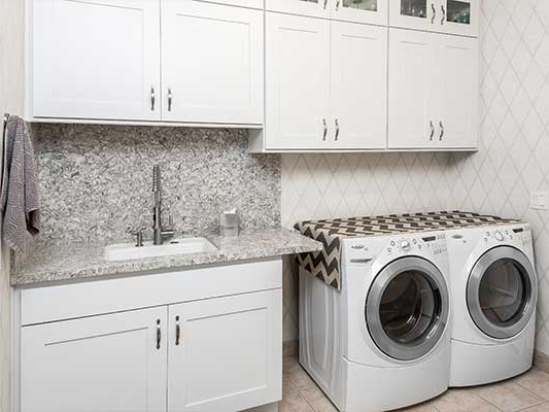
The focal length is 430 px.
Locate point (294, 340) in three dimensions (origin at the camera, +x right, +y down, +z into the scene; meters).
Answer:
(0.14, 0.93, 2.95)

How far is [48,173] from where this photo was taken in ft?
7.48

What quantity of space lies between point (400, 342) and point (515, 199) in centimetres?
134

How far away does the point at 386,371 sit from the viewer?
2.24 m

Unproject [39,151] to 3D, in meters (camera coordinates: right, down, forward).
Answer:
(-1.22, -0.28, 2.26)

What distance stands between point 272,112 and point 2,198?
138 cm

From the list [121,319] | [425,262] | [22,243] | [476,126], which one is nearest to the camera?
[22,243]

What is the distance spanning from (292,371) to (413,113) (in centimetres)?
185

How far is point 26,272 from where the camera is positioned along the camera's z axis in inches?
68.3

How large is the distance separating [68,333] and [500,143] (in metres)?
2.81

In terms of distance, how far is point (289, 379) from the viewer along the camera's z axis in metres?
2.66

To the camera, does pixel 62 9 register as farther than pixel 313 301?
No

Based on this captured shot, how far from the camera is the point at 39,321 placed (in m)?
1.76

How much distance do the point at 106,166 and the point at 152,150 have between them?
0.27m

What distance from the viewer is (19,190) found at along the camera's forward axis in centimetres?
154

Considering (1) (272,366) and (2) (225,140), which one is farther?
(2) (225,140)

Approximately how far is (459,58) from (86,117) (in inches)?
94.0

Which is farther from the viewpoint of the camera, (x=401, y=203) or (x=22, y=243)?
(x=401, y=203)

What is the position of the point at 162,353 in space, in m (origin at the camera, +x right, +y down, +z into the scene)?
(-0.51, 0.67, 1.95)

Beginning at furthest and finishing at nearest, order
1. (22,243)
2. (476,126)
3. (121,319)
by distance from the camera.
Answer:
(476,126)
(121,319)
(22,243)

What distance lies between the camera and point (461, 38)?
2.89 metres

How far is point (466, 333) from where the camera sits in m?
2.46

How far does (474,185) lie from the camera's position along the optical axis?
10.3ft
